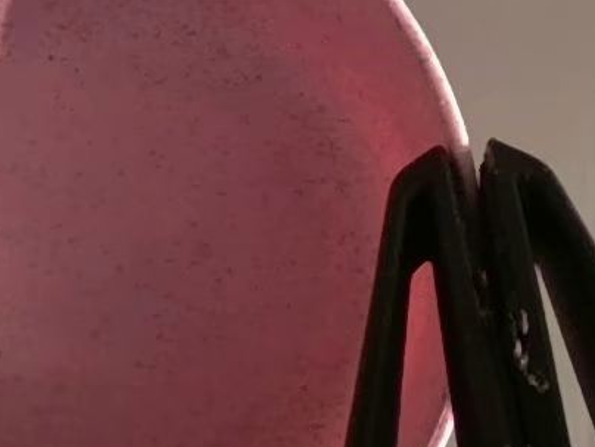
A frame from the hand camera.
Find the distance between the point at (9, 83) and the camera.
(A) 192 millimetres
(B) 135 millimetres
A
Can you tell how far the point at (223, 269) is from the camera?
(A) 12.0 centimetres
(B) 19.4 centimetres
B
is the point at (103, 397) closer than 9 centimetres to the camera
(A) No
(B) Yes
A
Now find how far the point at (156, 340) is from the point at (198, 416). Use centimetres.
1.8 centimetres
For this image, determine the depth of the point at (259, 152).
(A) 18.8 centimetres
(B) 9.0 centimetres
A
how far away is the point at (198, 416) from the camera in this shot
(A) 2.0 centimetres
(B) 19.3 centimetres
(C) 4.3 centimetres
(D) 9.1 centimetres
B
